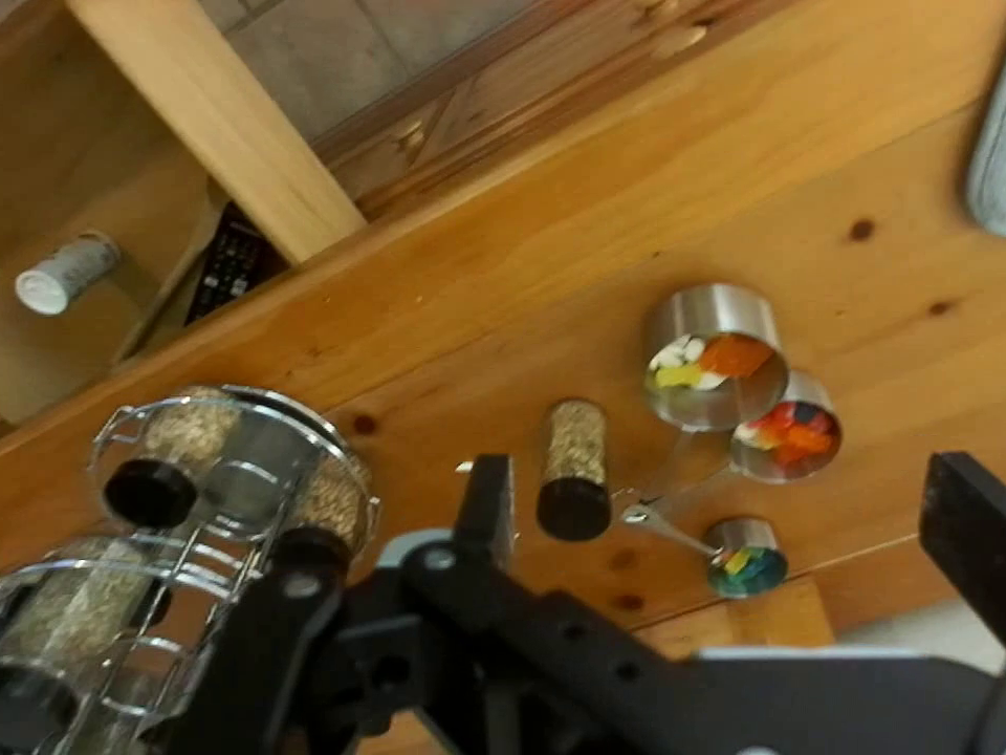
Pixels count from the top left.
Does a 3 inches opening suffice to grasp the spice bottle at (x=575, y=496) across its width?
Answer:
yes
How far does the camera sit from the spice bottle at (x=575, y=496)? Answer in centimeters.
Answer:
approximately 43.7 centimeters
